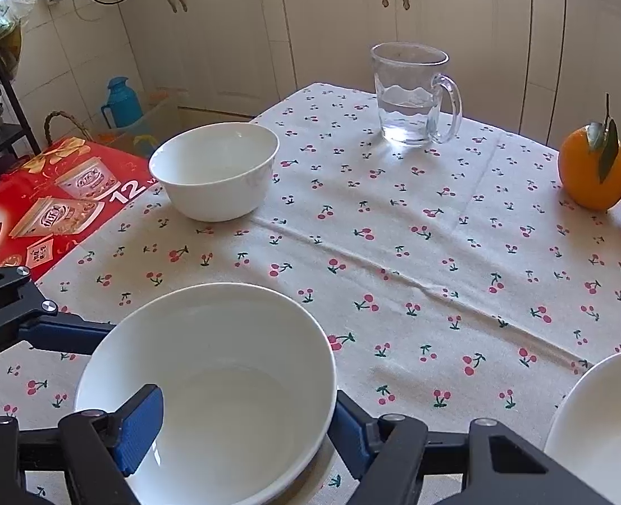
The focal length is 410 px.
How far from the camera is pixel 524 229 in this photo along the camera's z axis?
12.97 inches

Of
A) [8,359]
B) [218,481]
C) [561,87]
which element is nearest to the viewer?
[218,481]

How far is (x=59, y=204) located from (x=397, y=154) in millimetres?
405

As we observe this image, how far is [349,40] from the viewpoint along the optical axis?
1.15 m

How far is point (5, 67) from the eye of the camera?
937 mm

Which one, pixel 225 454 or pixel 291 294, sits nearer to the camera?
pixel 225 454

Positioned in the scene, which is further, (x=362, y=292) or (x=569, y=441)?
(x=362, y=292)

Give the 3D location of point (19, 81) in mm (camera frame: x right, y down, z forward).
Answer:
(-1079, -712, 1241)

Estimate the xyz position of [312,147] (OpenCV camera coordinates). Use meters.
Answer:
(0.004, -0.111, 0.437)

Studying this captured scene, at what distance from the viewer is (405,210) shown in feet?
1.14

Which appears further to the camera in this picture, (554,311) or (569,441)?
(554,311)

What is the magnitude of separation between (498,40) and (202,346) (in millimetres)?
1089

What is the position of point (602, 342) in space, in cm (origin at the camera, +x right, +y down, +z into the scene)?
(21.3, 5.5, 24.2)

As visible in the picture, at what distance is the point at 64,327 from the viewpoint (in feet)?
0.52

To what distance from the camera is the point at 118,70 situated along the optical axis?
160.9cm

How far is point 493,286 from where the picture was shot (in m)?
0.28

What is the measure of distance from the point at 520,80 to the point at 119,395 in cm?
114.1

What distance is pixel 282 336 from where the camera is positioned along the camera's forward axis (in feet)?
0.54

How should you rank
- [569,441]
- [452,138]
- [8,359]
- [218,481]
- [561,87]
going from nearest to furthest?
[218,481] → [569,441] → [8,359] → [452,138] → [561,87]

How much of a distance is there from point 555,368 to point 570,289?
0.256ft

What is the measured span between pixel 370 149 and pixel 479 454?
1.263ft

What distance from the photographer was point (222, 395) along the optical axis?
16.9cm

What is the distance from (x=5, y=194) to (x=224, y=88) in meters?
1.19
